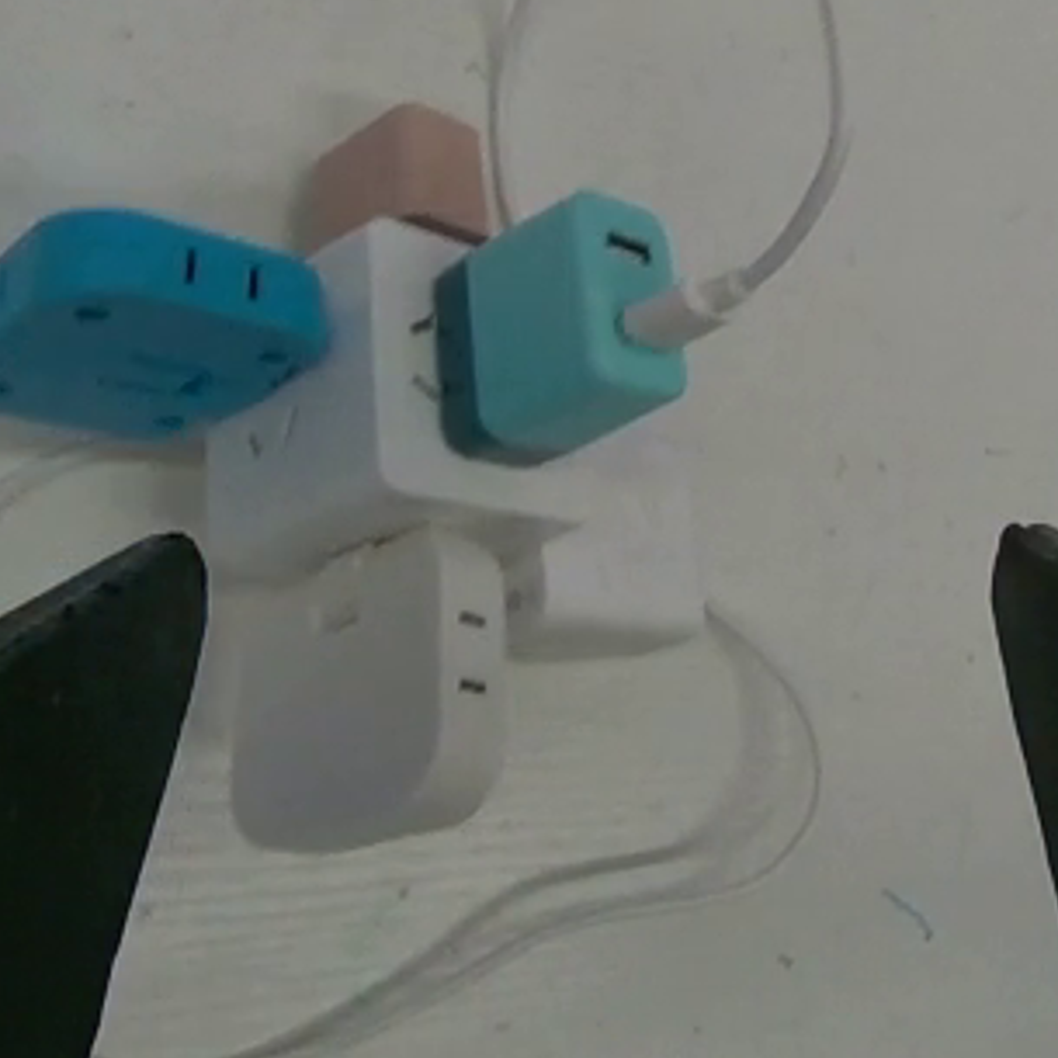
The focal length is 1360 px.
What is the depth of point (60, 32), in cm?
31.5
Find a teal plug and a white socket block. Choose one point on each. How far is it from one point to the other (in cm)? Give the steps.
Teal plug: at (539, 369), depth ≈ 24.7 cm
White socket block: at (369, 667), depth ≈ 25.7 cm
Gap across the image ≈ 6.6 cm
Depth gap = 25.7 - 24.7 = 1.0 cm
Straight-line distance = √(gap across the image² + depth gap²) = √(6.6² + 1.0²) = 6.7 cm
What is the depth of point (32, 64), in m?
0.312
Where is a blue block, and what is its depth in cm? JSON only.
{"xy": [123, 320], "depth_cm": 23.6}
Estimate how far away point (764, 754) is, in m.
0.385
